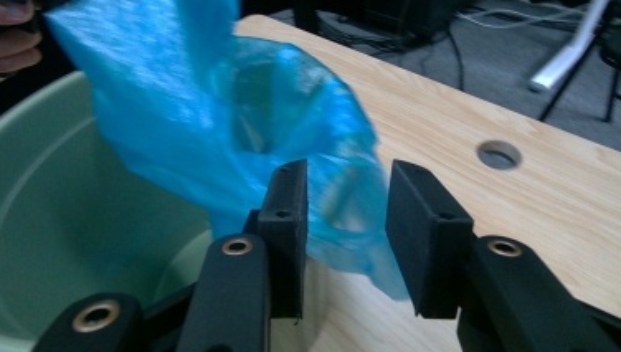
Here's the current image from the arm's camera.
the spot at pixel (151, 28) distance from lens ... 7.1 inches
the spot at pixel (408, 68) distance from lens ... 63.3 inches
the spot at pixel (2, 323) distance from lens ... 6.1 inches
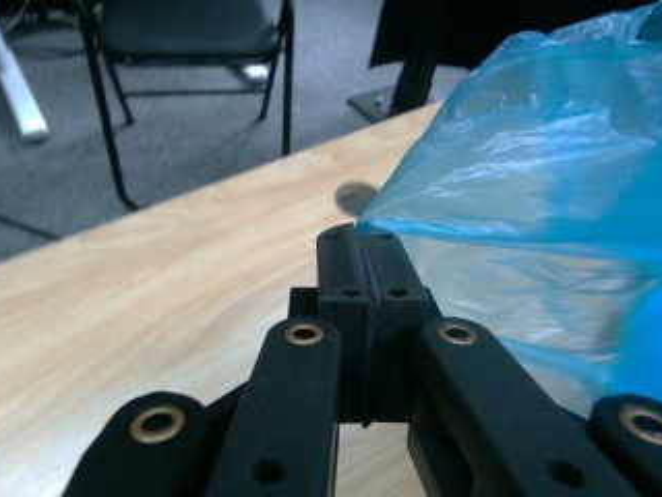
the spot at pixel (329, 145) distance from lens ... 18.8 inches
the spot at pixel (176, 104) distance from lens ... 57.8 inches
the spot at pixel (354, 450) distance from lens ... 11.2 inches
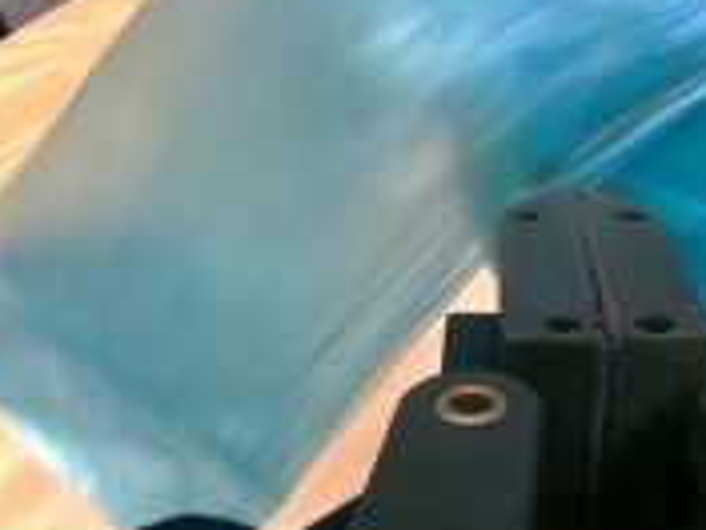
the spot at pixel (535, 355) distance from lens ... 3.1 inches
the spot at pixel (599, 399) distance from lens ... 3.1 inches
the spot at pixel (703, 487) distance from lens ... 2.6 inches
